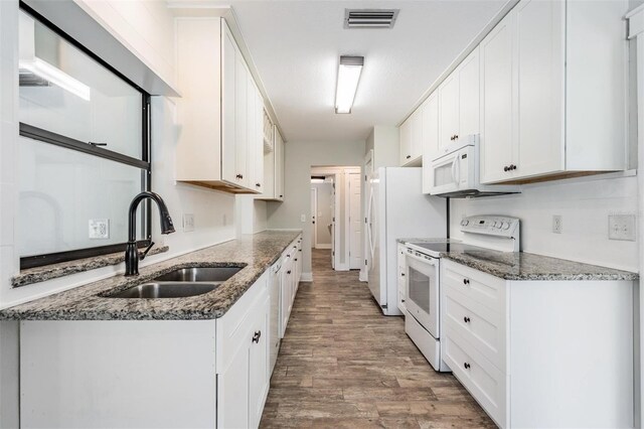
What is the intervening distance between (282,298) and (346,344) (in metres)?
0.72

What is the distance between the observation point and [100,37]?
1.30 m

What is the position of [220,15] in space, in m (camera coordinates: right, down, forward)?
(-0.65, -1.27, 1.92)

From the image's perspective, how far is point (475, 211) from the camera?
114 inches

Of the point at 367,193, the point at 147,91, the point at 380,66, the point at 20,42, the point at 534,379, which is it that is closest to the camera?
the point at 20,42

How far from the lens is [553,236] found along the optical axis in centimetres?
191

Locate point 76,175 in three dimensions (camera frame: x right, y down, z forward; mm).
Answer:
(-1098, -174, 1345)

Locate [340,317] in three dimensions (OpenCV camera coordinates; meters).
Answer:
(0.21, 1.16, 3.37)

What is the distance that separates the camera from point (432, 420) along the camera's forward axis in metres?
1.70

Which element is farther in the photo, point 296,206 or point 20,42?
point 296,206

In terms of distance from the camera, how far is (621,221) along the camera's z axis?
1490 millimetres

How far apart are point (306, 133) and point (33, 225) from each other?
3920mm

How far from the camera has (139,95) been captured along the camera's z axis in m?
1.80

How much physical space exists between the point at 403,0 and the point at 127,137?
1816mm

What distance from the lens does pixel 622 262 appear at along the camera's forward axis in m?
1.48

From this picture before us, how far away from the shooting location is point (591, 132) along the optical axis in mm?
1485

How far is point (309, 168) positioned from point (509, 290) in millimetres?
4048

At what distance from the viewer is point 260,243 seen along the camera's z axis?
288 centimetres

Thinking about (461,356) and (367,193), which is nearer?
(461,356)

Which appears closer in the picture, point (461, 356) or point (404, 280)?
point (461, 356)

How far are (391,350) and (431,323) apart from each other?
461 millimetres

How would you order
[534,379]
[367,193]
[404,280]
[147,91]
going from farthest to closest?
[367,193] → [404,280] → [147,91] → [534,379]

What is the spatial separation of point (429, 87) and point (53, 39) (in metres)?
2.90
